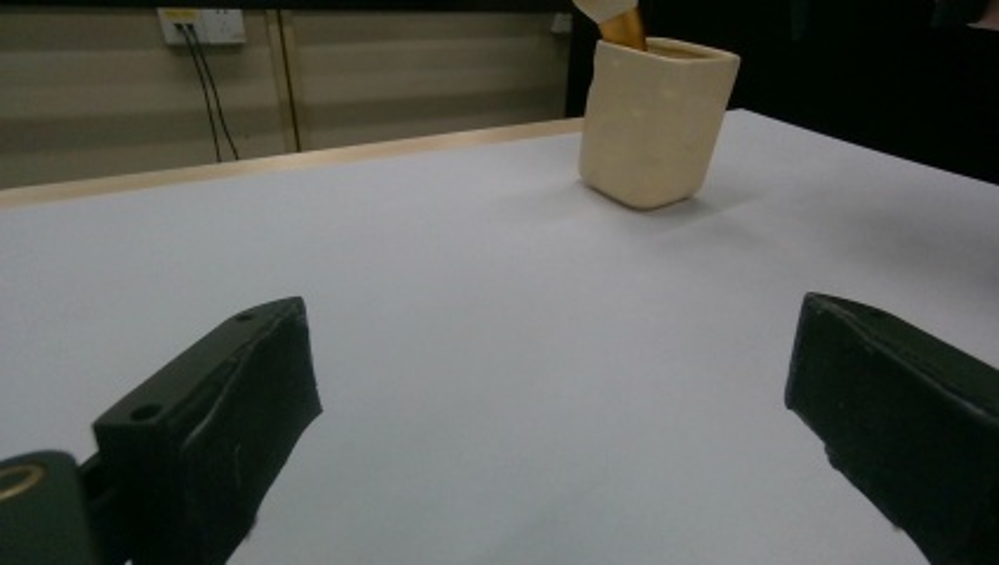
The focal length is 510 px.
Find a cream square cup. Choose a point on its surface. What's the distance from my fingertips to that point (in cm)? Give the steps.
Where the fingertips would meet: at (546, 312), depth ≈ 11.2 cm
Cream square cup: at (660, 88), depth ≈ 33.2 cm
Forward = object depth − fingertip depth = 33.2 − 11.2 = 22.0 cm
Right of the fingertips ≈ 9.6 cm
Down from the fingertips ≈ -13.3 cm
Straight-line distance = √(forward² + right² + down²) = √(22.0² + 9.6² + (-13.3)²) = 27.4 cm
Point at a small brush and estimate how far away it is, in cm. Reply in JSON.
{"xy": [625, 29], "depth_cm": 34.9}
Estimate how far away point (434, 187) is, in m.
0.397
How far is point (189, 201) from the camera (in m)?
0.348
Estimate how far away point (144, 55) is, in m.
1.157
